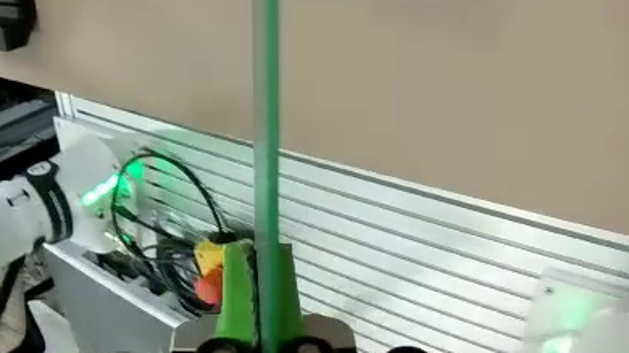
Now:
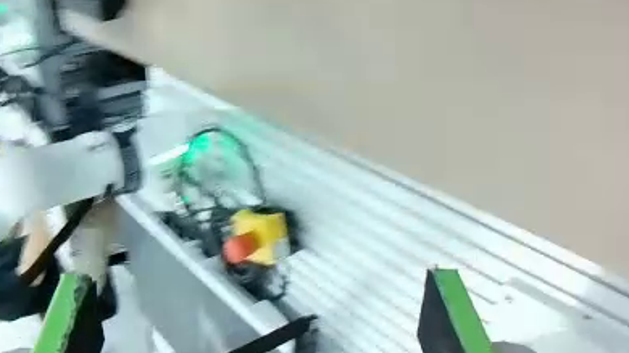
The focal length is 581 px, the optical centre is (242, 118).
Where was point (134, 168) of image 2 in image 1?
[62, 214]
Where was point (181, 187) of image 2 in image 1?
[117, 225]
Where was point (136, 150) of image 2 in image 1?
[61, 194]
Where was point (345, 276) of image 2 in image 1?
[336, 293]
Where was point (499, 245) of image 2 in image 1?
[527, 236]
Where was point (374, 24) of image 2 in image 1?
[409, 15]
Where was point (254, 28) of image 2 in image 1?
[223, 35]
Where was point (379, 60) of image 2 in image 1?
[418, 57]
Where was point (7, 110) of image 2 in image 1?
out of view
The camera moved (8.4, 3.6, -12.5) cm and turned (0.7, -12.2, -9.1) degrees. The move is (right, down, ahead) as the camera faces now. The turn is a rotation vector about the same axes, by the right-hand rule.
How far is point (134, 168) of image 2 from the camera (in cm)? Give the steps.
Same point in image 1: (62, 214)
Lens distortion: too large to triangulate
Depth ≈ 102.2 cm
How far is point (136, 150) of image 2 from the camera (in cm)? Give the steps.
Same point in image 1: (61, 194)
Lens distortion: too large to triangulate
Depth ≈ 102.1 cm
